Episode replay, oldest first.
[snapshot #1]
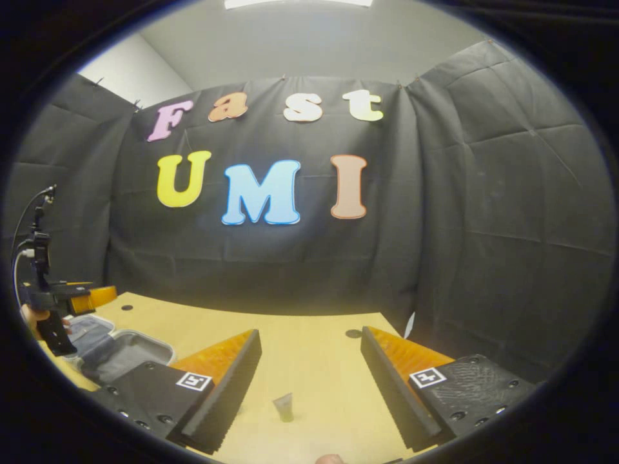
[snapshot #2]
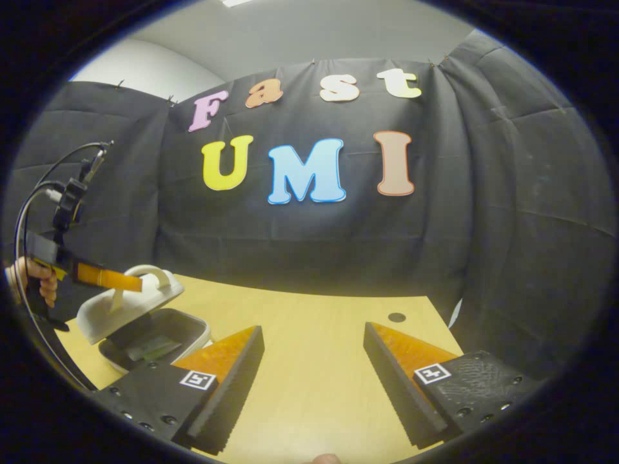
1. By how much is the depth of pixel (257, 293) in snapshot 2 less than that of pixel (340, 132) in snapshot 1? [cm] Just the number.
11.8
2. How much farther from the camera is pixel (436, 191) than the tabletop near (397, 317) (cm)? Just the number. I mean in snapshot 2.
14.9
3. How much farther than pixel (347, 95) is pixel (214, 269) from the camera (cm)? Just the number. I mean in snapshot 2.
20.2
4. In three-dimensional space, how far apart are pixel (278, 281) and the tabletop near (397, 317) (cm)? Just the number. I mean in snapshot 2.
52.8
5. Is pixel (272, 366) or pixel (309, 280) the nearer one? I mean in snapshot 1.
pixel (272, 366)
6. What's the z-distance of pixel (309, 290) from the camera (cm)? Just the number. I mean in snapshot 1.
79.9
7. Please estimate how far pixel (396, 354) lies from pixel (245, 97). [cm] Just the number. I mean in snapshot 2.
132.2
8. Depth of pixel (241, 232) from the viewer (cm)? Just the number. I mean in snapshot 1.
81.4
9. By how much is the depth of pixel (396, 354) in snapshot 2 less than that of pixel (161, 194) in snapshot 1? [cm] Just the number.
73.5
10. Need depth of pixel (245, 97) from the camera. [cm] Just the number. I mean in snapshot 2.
90.1
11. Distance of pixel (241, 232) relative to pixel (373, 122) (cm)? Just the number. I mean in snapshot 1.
85.1
